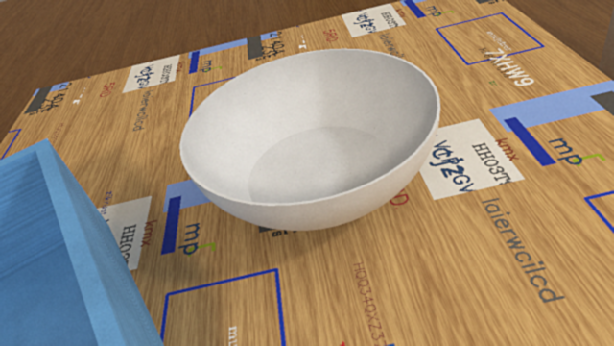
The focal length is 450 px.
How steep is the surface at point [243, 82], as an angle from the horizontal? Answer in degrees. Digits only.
84
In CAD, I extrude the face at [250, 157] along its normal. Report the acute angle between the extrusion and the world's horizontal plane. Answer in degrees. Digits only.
49
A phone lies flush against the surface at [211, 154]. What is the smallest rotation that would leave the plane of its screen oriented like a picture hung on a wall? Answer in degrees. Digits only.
31
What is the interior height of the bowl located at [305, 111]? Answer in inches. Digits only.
2.1
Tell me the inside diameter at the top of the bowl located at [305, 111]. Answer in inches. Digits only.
6.7
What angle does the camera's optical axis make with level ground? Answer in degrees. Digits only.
40
